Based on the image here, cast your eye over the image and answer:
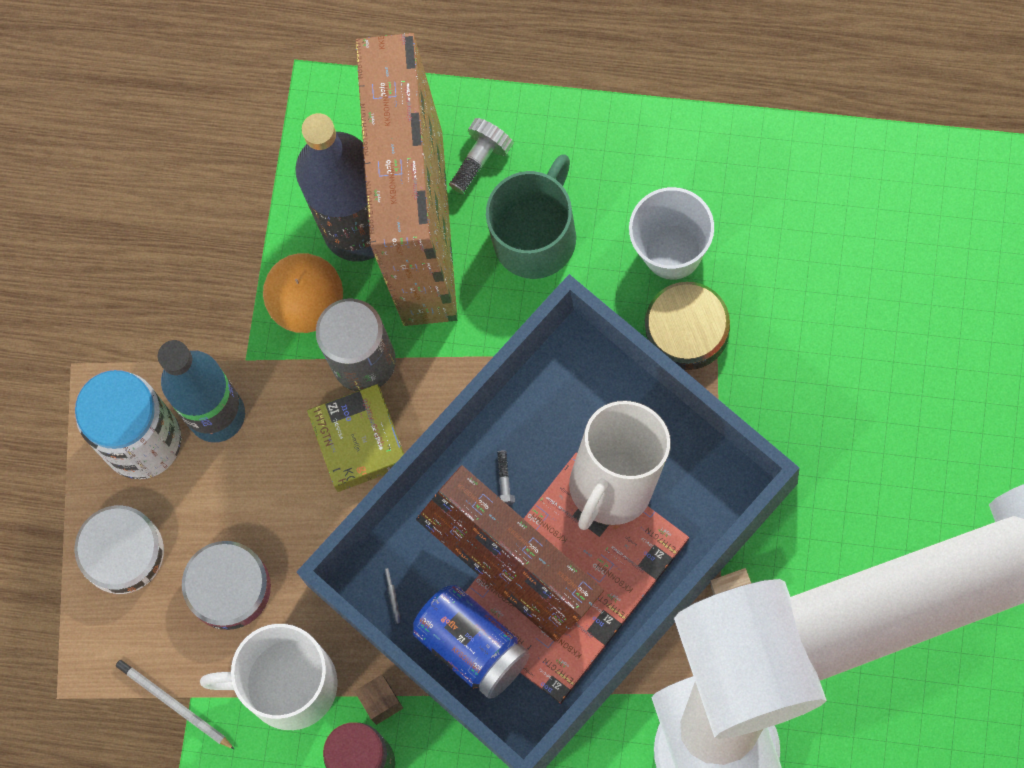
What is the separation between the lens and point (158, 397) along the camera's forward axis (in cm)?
278.5

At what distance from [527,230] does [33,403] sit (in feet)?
3.699

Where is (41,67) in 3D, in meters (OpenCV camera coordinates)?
(-0.651, -0.438, 3.925)

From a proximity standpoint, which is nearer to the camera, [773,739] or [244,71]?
[773,739]

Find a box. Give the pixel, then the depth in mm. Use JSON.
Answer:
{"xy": [356, 437], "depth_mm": 2841}

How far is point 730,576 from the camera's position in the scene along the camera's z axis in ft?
9.090

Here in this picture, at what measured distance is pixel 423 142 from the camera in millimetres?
2662

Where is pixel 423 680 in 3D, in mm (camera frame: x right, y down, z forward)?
(-85, 285, 2728)

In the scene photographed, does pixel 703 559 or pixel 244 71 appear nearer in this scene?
pixel 703 559

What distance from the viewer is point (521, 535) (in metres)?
2.711

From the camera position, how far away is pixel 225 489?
286.7 centimetres

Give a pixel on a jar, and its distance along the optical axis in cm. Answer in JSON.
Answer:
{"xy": [470, 641], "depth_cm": 272.6}

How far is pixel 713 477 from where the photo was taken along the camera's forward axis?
283.0 cm

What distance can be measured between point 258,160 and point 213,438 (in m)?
1.068

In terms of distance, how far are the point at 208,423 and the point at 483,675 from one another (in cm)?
37.2

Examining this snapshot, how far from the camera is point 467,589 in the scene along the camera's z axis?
280.6 cm

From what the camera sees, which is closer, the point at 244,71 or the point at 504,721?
the point at 504,721

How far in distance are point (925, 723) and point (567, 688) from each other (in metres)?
0.349

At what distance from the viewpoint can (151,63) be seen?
12.843ft
